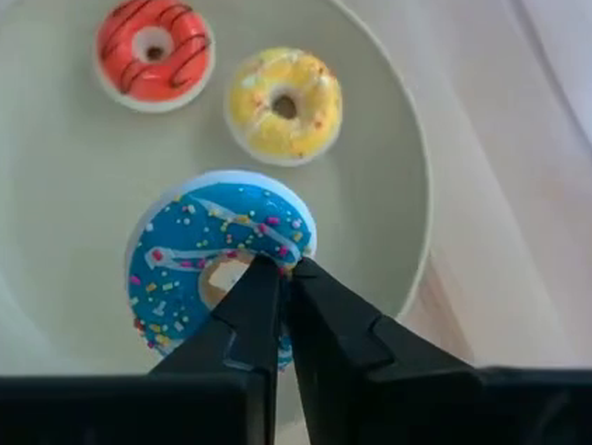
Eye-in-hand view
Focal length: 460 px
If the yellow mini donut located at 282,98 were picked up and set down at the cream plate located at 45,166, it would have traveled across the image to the left.
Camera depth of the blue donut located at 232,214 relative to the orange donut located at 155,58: closer.
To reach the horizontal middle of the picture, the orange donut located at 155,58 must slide right.
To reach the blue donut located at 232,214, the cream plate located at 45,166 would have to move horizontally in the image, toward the right.
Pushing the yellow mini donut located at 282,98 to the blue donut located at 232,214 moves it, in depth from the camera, closer
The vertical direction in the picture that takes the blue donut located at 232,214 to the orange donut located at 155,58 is up.
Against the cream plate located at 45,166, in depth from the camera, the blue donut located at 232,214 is closer.
